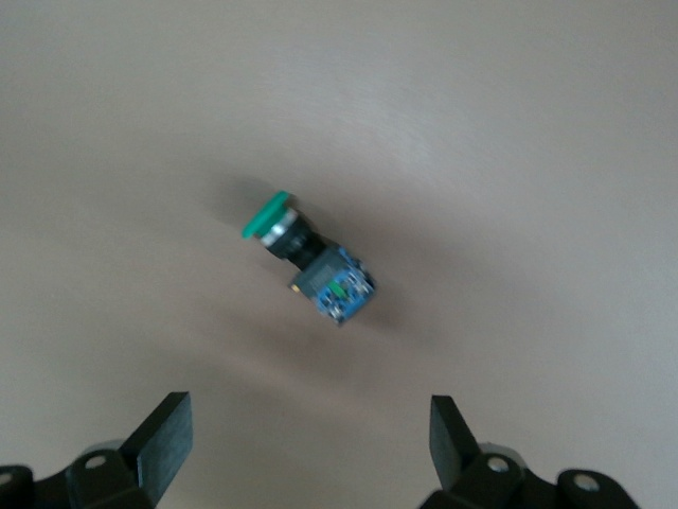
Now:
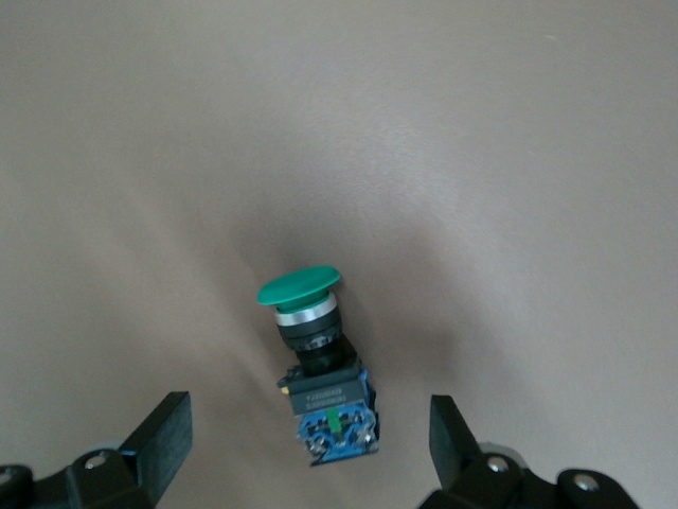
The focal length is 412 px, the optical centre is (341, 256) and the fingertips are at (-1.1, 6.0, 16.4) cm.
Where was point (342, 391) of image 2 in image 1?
[330, 266]
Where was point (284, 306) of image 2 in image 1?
[262, 232]
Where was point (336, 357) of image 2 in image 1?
[317, 248]
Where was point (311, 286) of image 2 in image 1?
[272, 208]
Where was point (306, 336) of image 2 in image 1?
[287, 244]
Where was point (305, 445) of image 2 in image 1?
[329, 316]
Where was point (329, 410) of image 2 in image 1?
[329, 283]
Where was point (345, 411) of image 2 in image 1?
[339, 277]
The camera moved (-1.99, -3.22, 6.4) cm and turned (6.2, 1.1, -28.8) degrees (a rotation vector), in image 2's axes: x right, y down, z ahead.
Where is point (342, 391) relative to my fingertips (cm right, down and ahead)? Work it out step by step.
In image 1: (330, 266)
Lens distortion: small
Corrected for the turn = (330, 266) rotated by (-6.2, -1.1, 28.8) degrees = (308, 300)
Parallax in y = 300 - 391 = -91 px
Pixels from centre = 300 - 256 = 44 px
Depth = (focal length * move down - pixels from centre * move ahead) / parallax = (412 * (-3.22) - 44 * 6.4) / (-91) = (-1326.64 - 281.6) / (-91) = -1608.24 / (-91) = 17.7 cm
Right of the camera = (x - centre x) * depth / focal length = (342 - 341) * 17.7 / 412 = 0.0 cm
Down from the camera = (y - centre y) * depth / focal length = (391 - 256) * 17.7 / 412 = 5.8 cm
From the fingertips = (right, down, depth) - fingertips = (0.0, 5.8, 17.7) - (-1.1, 6.0, 16.4) = (1.1, -0.2, 1.3) cm
Between the fingers? maybe
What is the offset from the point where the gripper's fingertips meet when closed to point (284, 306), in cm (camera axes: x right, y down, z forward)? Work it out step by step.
In image 1: (262, 232)
Lens distortion: small
Corrected for the turn = (262, 232) rotated by (-6.2, -1.1, 28.8) degrees = (265, 238)
Parallax in y = 238 - 306 = -68 px
Pixels from centre = 238 - 256 = -18 px
Depth = (focal length * move down - pixels from centre * move ahead) / parallax = (412 * (-3.22) - (-18) * 6.4) / (-68) = (-1326.64 - (-115.2)) / (-68) = -1211.44 / (-68) = 17.8 cm
Right of the camera = (x - centre x) * depth / focal length = (284 - 341) * 17.8 / 412 = -2.5 cm
Down from the camera = (y - centre y) * depth / focal length = (306 - 256) * 17.8 / 412 = 2.2 cm
From the fingertips = (right, down, depth) - fingertips = (-2.5, 2.2, 17.8) - (-1.1, 6.0, 16.4) = (-1.4, -3.8, 1.4) cm
Between the fingers? no
